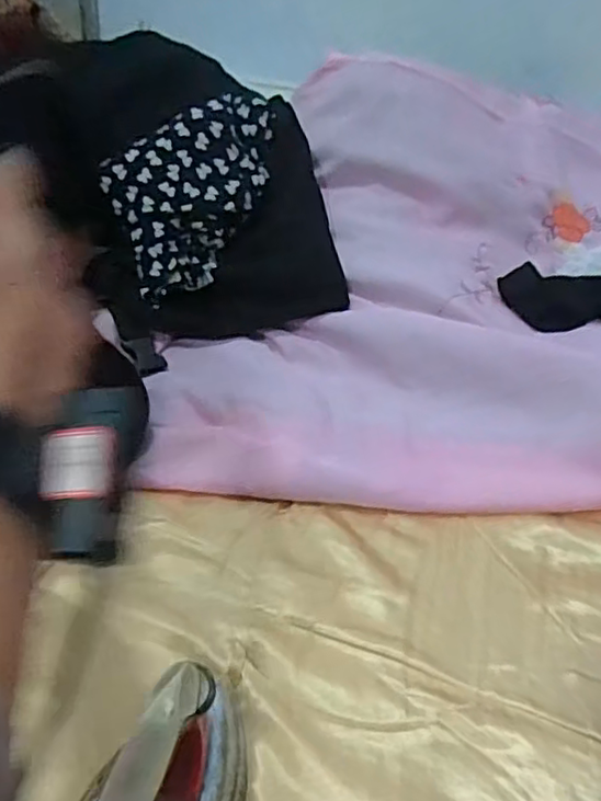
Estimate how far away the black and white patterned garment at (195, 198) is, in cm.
77.8
